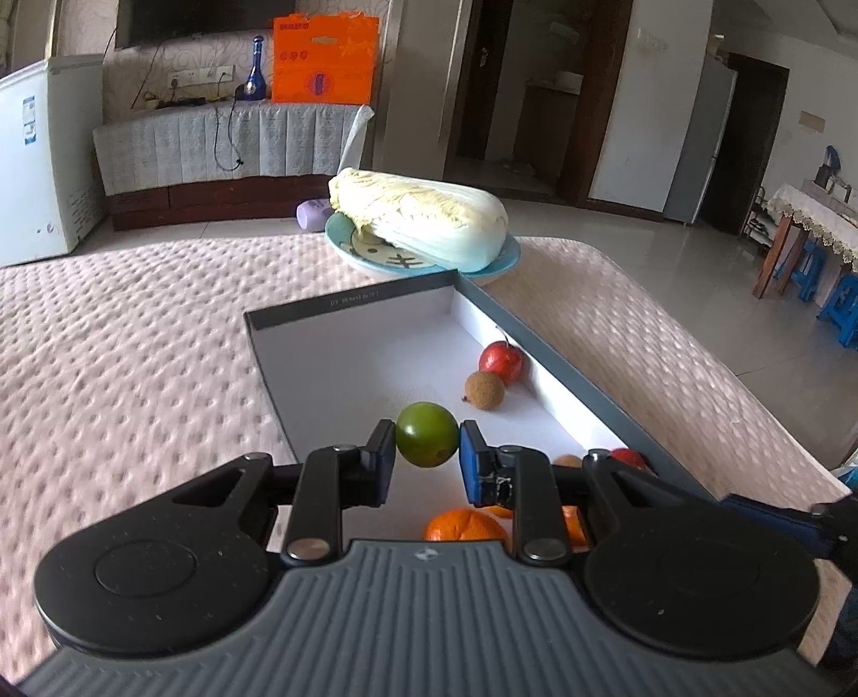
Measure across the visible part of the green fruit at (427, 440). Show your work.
True size ≈ 2.5 cm
Opposite edges: (427, 402), (427, 467)
Size in pixels = 467 - 402 = 65 px
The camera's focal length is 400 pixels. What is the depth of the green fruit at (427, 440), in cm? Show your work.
Depth = focal length × true size / size in pixels = 400 × 2.5 / 65 = 15.4 cm
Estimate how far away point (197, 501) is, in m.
0.073
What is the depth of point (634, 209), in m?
2.599
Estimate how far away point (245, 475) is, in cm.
8.5
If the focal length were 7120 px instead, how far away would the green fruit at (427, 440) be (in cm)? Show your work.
Depth = focal length × true size / size in pixels = 7120 × 2.5 / 65 = 273.8 cm
